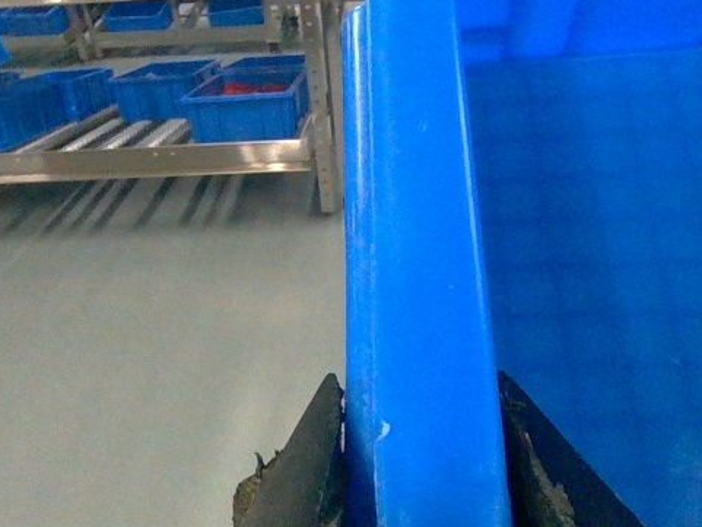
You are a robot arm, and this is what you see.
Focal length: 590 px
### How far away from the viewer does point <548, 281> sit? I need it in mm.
Approximately 245 millimetres.

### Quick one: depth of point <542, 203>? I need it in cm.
Approximately 25.7 centimetres.

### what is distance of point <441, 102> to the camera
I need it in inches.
Approximately 3.7 inches.

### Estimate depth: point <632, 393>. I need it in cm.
Approximately 22.2 centimetres.

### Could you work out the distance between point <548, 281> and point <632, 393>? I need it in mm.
Approximately 54 millimetres.

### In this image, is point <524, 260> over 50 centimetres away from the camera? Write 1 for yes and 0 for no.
0

